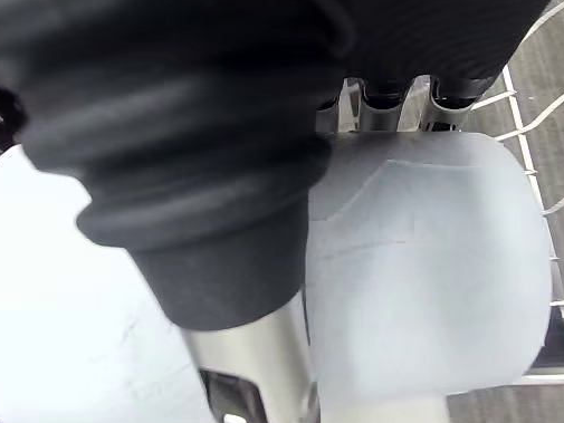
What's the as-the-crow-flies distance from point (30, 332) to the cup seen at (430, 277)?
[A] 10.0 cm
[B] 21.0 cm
A
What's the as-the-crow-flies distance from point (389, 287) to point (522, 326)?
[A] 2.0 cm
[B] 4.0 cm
B
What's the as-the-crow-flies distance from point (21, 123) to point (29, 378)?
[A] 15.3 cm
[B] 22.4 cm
A
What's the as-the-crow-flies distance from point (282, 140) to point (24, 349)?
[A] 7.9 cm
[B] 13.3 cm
A
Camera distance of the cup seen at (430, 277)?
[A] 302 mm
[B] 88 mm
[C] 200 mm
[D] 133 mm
B
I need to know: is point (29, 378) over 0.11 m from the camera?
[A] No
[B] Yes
A
